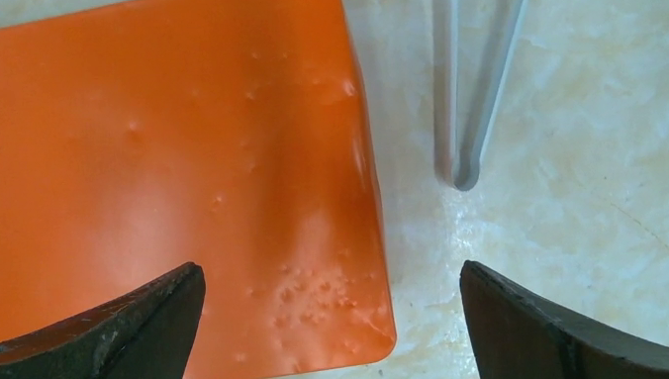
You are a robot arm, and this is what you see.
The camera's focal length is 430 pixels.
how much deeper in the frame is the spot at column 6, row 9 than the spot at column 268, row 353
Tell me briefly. My estimate is 7.2 cm.
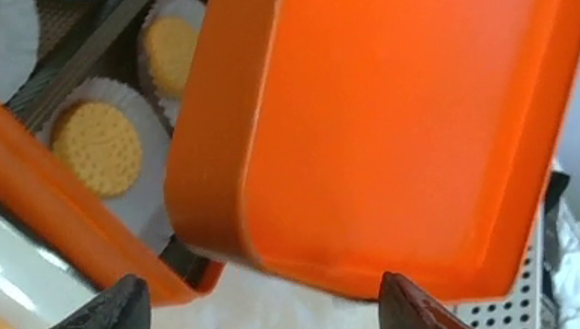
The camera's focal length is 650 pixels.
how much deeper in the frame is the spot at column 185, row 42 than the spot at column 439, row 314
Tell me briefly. My estimate is 26.8 cm.
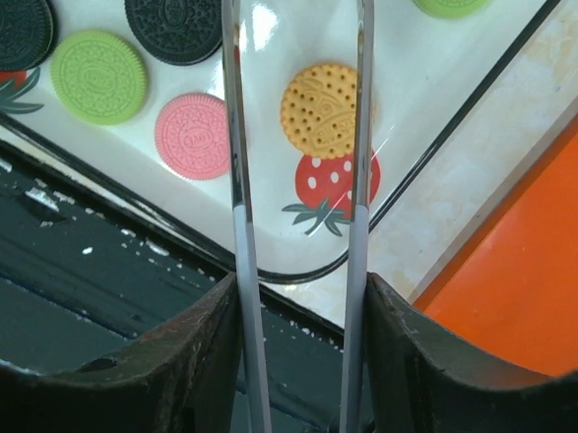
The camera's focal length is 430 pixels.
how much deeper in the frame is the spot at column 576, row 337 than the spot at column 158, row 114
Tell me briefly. My estimate is 5.3 cm.
